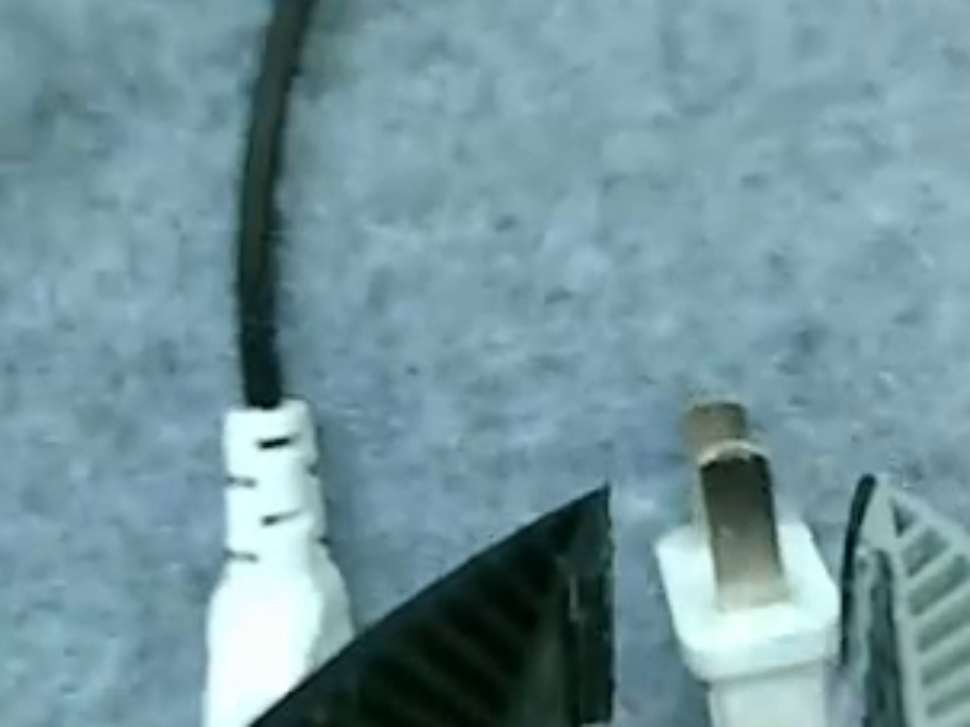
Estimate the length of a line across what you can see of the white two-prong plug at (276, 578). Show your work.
True size ~ 1.1 cm
Endpoints: (221, 576), (339, 581)
Size in the image = sqrt((339 - 221)**2 + (581 - 576)**2) = 118 px
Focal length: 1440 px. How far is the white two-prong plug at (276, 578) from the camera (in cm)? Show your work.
Distance from the camera = focal length * true size / size in the image = 1440 * 1.1 / 118 = 13.4 cm
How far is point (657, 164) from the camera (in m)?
0.13
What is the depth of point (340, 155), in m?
0.14
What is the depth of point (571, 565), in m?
0.12
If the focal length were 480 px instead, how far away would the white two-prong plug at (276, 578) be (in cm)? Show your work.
Distance from the camera = focal length * true size / size in the image = 480 * 1.1 / 118 = 4.5 cm
